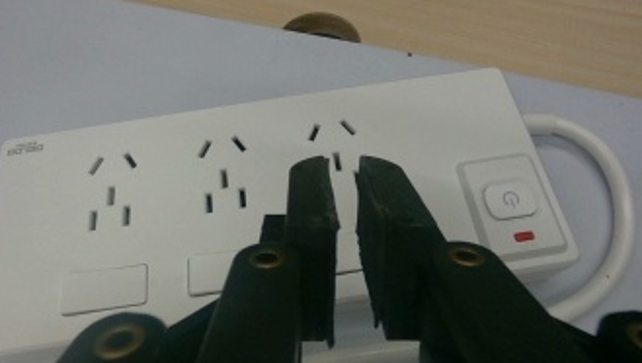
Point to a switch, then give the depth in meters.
(512,201), 0.15 m
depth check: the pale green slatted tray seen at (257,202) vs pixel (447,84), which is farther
Not in view
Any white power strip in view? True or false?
True
